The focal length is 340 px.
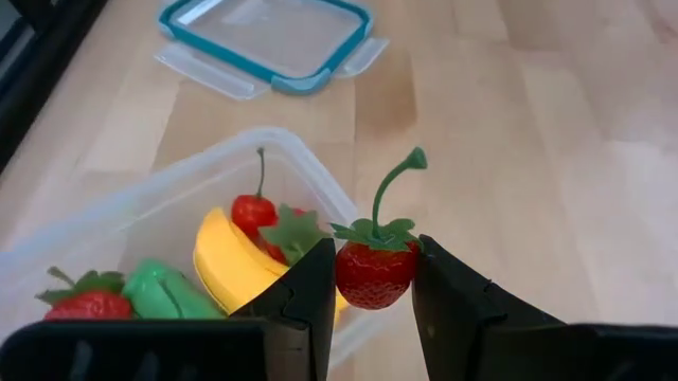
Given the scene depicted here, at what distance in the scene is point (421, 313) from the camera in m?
0.09

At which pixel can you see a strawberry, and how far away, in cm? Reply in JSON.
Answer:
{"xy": [373, 272], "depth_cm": 8.8}

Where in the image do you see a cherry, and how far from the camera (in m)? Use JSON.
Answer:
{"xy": [252, 210], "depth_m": 0.191}

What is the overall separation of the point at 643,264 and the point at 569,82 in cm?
15.8

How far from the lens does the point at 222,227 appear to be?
0.18 meters

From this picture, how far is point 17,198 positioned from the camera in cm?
22.1

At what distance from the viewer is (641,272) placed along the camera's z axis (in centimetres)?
20.5

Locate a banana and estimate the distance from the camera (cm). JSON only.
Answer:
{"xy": [229, 259], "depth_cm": 17.0}

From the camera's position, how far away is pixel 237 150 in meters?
0.18

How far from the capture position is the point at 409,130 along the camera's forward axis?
0.842 feet

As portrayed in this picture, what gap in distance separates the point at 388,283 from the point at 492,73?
0.26 m

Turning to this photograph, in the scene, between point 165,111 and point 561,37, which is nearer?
point 165,111

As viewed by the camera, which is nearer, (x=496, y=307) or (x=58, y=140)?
(x=496, y=307)

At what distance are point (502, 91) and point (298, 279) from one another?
0.27m

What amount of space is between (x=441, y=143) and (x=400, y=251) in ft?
0.59

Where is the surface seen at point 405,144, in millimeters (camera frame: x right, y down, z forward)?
(46, -36, 250)

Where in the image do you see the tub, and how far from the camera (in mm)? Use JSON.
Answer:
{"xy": [159, 201], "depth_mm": 177}

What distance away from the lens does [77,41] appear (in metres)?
0.29

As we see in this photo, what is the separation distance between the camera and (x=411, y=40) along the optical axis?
0.31m

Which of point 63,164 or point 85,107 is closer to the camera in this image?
point 63,164

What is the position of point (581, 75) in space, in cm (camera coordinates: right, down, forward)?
(20.5, -10.1, 29.1)
